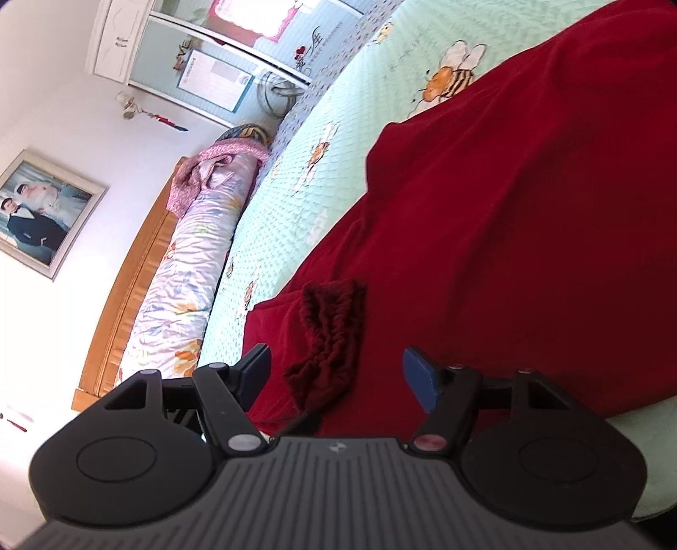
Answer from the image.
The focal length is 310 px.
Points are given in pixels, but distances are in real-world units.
pixel (154, 406)–pixel (416, 110) distance ... 33.1 cm
dist pixel (149, 237) to pixel (130, 361) ... 85.7 cm
depth reading for pixel (416, 110) ... 29.0 cm
range to pixel (98, 240) ... 140.7 cm
